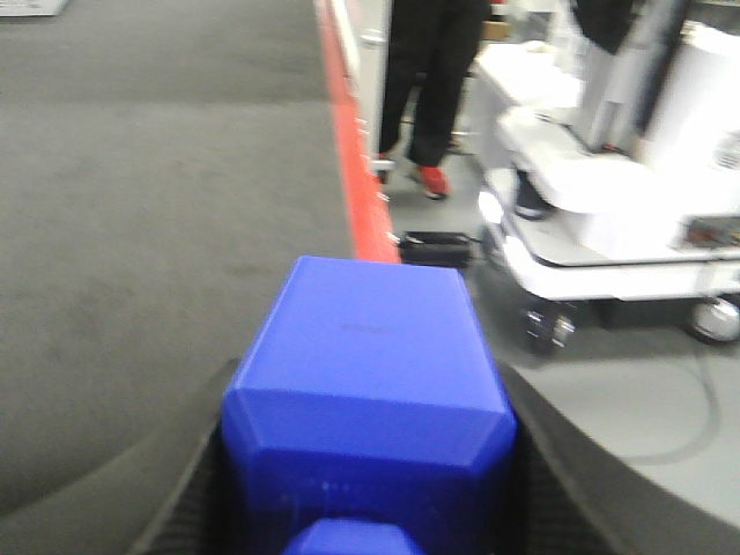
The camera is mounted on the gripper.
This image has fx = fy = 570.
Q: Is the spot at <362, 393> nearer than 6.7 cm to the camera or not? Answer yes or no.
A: no
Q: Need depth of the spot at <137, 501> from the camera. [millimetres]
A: 71
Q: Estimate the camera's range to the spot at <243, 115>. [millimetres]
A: 794
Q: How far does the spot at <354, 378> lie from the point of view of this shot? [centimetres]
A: 9.1
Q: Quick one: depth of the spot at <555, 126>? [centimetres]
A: 151.8
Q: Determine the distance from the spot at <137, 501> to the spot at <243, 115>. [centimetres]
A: 77.1
